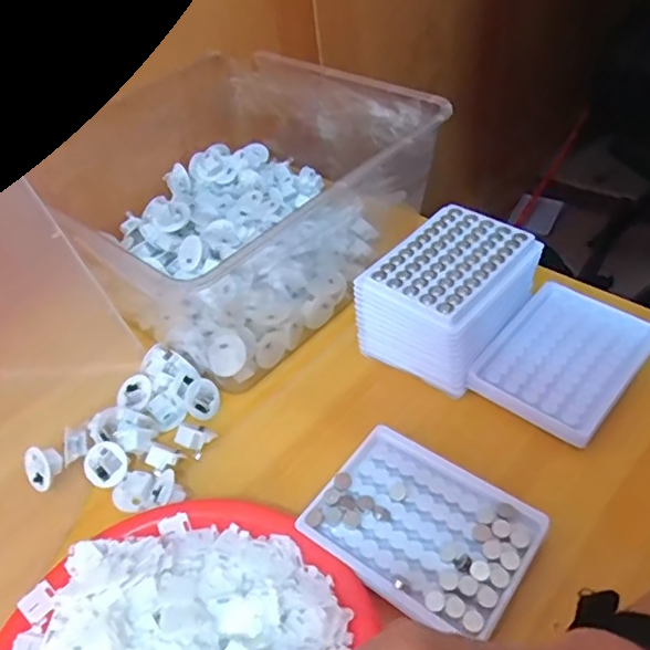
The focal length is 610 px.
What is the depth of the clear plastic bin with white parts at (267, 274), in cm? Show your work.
Opposite edges: (157, 341), (443, 98)
Real size ≈ 35.9 cm
Size in pixels = sqrt((443 - 157)^2 + (341 - 98)^2) = 375 px
Depth = focal length * real size / size in pixels = 610 * 35.9 / 375 = 58.4 cm
